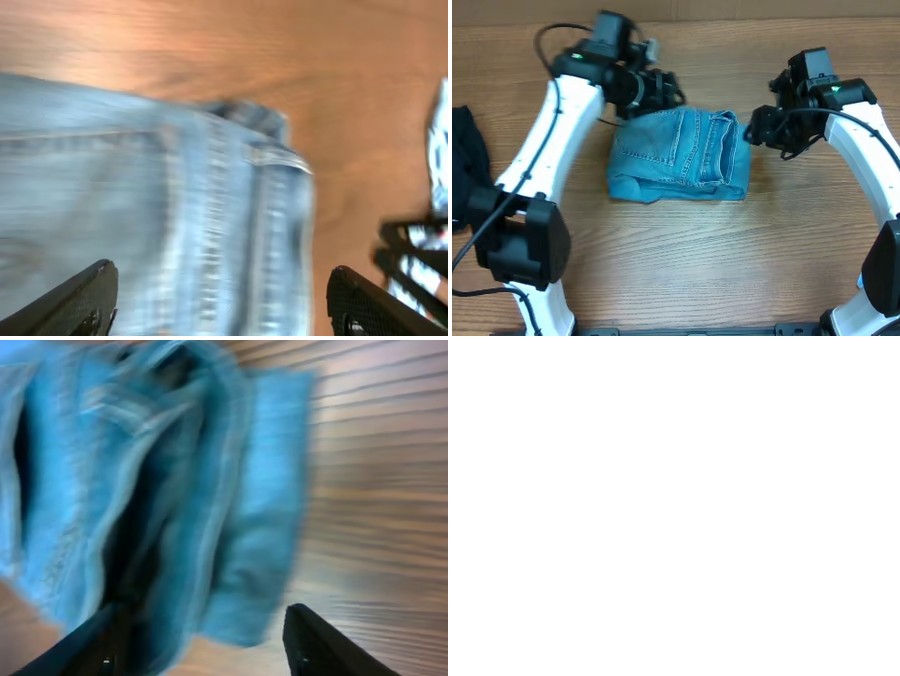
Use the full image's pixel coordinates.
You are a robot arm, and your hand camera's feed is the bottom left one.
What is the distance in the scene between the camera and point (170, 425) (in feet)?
0.552

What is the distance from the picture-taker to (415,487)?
0.585 feet

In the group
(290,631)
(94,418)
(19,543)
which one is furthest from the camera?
(19,543)

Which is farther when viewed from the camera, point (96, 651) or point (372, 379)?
point (372, 379)

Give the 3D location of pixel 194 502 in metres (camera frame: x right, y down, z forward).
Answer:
(-0.019, -0.003, 0.191)

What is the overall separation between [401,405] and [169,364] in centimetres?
13.0

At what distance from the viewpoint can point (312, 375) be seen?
18.3 centimetres

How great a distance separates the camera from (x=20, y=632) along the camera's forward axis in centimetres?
36.5

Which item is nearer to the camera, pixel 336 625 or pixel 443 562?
pixel 443 562

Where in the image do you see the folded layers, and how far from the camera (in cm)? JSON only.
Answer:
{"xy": [123, 461], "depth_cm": 15.9}

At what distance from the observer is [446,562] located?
18.2cm

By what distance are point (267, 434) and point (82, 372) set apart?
111 millimetres

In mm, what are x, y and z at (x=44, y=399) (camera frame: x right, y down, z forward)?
(-105, -63, 171)

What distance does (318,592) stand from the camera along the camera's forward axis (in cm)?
21.4

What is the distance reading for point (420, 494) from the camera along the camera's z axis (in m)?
0.178

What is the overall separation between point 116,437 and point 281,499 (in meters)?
0.108

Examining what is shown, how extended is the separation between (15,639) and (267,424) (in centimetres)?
41.0

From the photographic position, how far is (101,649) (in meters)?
0.072
